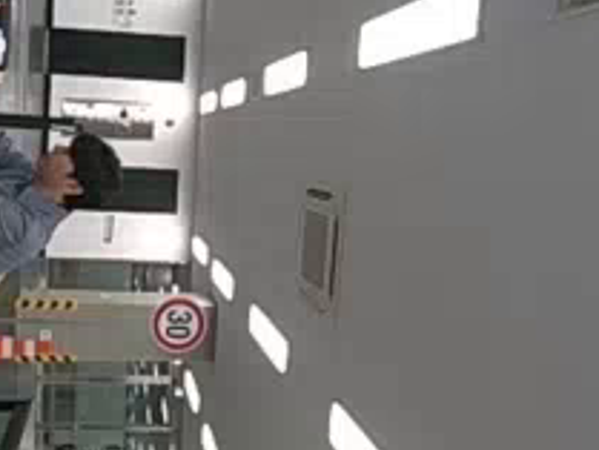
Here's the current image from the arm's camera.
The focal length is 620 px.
Pixel <98, 113> is further than pixel <497, 141> by how much? Give it in m. Tell me briefly. -> Something like 5.12 m.
Who's closer to the camera, pixel <313, 279> or pixel <253, 170>? Tell me briefly. -> Pixel <313, 279> is closest.
Pixel <568, 282>: more than 5 m from the lens or not? -> No
As seen in the photo, which lies farther from the camera: pixel <328, 253> or pixel <428, 362>? Tell me briefly. -> The farther one is pixel <328, 253>.
